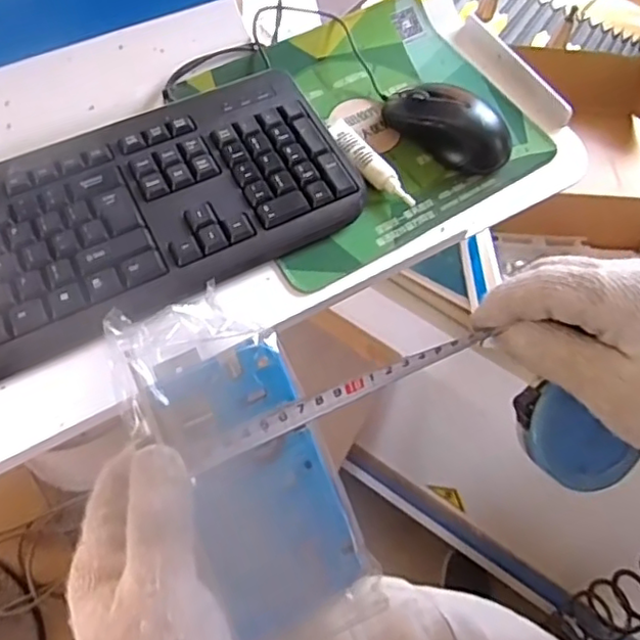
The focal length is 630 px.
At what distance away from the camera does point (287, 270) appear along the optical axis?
438 millimetres

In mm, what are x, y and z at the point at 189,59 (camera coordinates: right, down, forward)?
(-108, -220, 489)

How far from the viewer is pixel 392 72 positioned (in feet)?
1.749

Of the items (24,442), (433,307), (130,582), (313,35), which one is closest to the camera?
(130,582)

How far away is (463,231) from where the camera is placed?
46.0cm

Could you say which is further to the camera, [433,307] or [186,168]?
[433,307]

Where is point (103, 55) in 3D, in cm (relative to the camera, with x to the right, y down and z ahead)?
(-17.2, -21.4, 46.7)

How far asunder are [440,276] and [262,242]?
1.507 ft

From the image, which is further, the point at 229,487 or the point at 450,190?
the point at 450,190

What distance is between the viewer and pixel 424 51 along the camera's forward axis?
541mm

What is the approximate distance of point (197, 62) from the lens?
48.8cm

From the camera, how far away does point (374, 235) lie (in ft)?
1.496

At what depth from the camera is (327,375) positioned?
94.6 cm

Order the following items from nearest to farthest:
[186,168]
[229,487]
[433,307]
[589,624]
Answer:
1. [229,487]
2. [186,168]
3. [433,307]
4. [589,624]

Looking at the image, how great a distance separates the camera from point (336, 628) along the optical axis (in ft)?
1.427

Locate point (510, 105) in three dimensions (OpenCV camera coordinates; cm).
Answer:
(16.6, -19.0, 52.1)

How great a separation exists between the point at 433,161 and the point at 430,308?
0.362 metres

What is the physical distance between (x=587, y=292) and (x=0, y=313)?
1.112ft

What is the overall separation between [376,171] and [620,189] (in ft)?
1.686

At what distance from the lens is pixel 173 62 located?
0.486 metres

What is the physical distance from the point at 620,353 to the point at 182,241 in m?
0.270

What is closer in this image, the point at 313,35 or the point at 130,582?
the point at 130,582

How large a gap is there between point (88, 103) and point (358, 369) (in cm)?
58.4
